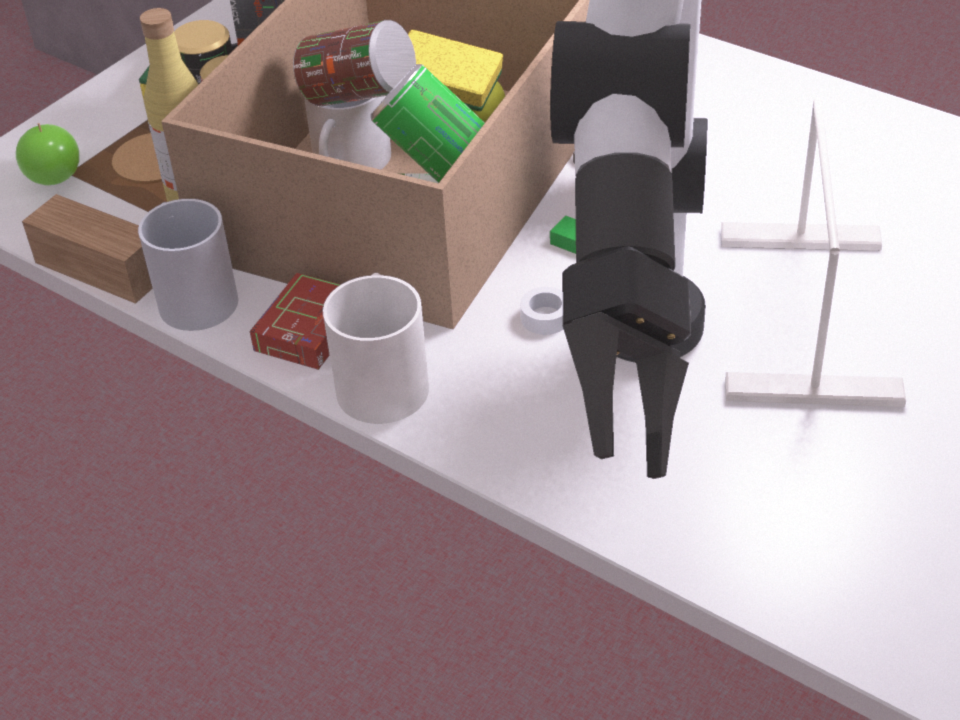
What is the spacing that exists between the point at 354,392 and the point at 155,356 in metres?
1.30

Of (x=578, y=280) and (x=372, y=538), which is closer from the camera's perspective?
(x=578, y=280)

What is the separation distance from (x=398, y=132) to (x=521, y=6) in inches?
11.95

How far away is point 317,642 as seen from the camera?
7.013ft

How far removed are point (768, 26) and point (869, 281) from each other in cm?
188.5

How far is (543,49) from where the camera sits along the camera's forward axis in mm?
1516

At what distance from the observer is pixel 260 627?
216.1cm

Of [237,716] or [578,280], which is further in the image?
[237,716]

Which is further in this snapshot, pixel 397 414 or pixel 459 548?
pixel 459 548

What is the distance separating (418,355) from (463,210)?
153 millimetres

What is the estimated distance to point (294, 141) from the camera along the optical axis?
1.69m

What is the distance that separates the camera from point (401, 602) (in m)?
2.18

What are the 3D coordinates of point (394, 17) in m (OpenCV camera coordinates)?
(-0.100, -0.399, 1.763)

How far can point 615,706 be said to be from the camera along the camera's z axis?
6.687 ft

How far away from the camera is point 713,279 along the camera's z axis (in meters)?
1.51

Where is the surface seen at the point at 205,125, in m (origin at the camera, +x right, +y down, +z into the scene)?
(-0.275, -0.235, 1.516)

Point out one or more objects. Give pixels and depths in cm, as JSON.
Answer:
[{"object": "box", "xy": [296, 323], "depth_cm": 144.8}, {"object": "can", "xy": [352, 63], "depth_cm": 151.8}]

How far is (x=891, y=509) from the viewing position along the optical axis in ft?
4.21
